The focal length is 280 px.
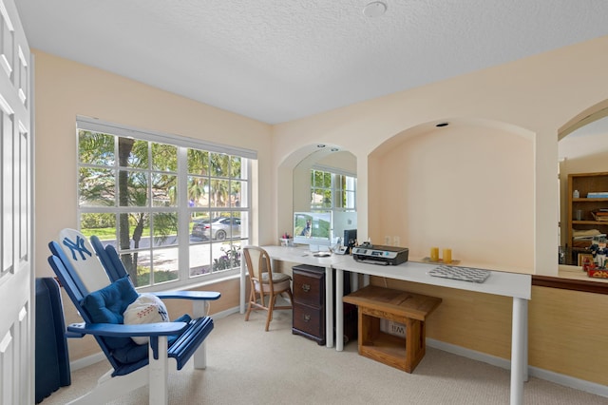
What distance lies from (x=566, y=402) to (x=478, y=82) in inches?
96.4

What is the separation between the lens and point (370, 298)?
2.57 metres

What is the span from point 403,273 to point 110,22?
2725 mm

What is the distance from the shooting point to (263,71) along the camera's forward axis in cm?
243

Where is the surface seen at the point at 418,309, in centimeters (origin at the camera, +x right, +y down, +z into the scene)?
(93, 87, 228)

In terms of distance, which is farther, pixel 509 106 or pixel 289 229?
pixel 289 229

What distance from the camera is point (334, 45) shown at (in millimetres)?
2043

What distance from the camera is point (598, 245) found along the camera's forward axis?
217 cm

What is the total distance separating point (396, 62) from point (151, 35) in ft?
6.02

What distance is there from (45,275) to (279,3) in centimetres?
260

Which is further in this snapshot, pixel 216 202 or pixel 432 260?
pixel 216 202

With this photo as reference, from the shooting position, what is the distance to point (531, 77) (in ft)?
7.12

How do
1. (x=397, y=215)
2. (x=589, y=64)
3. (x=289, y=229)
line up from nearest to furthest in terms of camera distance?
(x=589, y=64)
(x=397, y=215)
(x=289, y=229)

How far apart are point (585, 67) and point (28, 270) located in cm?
365

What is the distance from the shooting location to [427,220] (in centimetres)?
297

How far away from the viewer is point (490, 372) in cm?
225

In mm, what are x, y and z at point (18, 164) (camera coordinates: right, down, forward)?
(-1258, -165, 1234)

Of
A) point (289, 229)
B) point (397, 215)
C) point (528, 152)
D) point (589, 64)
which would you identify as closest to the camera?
point (589, 64)

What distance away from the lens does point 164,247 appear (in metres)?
3.00

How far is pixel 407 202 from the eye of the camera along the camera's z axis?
3100 mm

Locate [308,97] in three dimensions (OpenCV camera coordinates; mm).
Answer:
(46, -1124, 2998)

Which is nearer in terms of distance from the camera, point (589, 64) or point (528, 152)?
point (589, 64)

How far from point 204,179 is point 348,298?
213 centimetres
